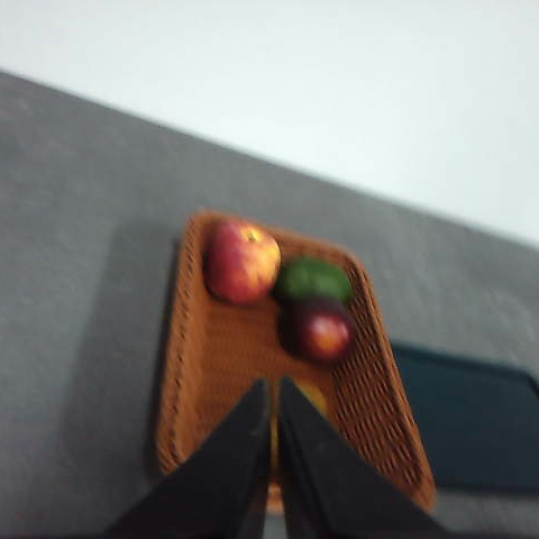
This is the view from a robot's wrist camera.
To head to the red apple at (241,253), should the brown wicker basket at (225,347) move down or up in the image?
up
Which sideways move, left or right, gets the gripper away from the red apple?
right
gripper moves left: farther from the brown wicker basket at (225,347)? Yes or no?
no
